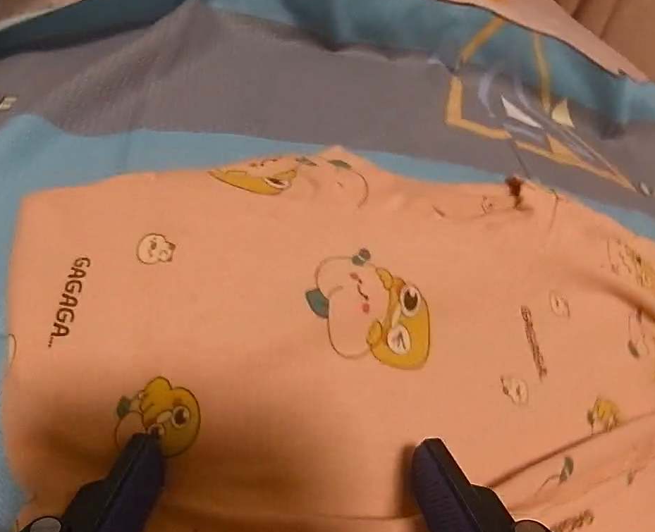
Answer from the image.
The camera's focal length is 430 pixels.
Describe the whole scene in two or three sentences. A peach fabric item with yellow and pale cartoon characters and the printed word "GAGAGA" fills most of the view. It rests on a blue and grey cloth that has a yellow line design near the top right. Two dark gripper fingers reach in from the bottom edge.
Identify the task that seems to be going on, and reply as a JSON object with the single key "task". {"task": "handling a piece of fabric, possibly to fold or spread it"}
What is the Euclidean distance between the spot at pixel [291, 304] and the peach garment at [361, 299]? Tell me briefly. Somewhere around 2.5 centimeters.
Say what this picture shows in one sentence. Two dark gripper fingers are positioned over a peach-colored piece of fabric printed with cartoon characters, which lies on a blue and grey patterned cloth.
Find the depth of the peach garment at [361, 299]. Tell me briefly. About 14.2 centimeters.
